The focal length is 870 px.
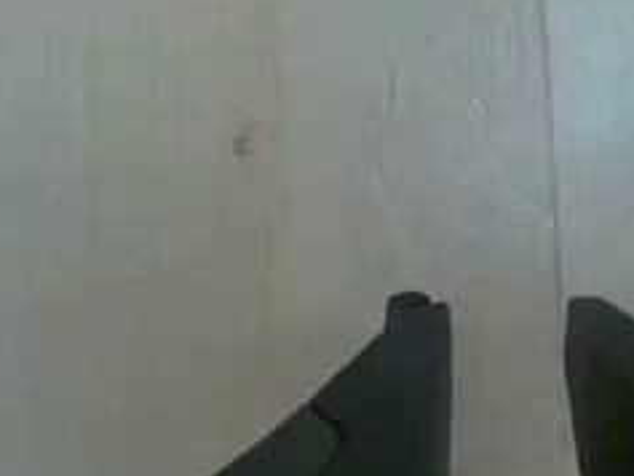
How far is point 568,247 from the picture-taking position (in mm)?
137

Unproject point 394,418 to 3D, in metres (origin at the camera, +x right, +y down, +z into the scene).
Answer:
(0.007, 0.015, 0.072)

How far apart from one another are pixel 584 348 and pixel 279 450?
0.133ft

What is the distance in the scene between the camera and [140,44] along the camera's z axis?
5.43 inches

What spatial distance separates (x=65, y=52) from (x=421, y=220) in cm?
6.1

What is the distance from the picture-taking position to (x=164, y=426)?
0.139 metres

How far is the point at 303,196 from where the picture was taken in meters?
0.138

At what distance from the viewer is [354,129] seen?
0.138 meters

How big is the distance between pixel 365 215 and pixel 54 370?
5.3 cm

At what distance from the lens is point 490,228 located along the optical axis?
13.8cm

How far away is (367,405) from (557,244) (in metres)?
0.072

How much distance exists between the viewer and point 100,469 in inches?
5.50

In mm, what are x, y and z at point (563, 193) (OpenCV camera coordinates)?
(40, -7, 137)

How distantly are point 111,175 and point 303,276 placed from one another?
1.32 inches

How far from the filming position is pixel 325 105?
13.8cm

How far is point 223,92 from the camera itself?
0.138m

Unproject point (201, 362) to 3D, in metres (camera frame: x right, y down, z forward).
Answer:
(-0.017, 0.019, 0.139)
